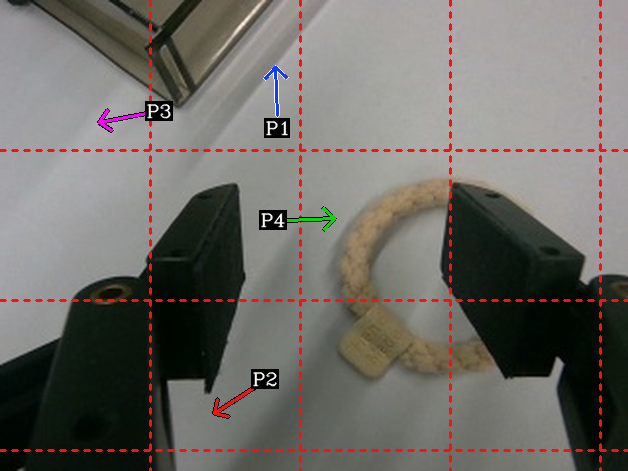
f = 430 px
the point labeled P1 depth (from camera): 14cm
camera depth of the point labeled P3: 13cm
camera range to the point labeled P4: 13cm
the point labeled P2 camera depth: 12cm
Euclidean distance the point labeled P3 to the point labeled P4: 8cm
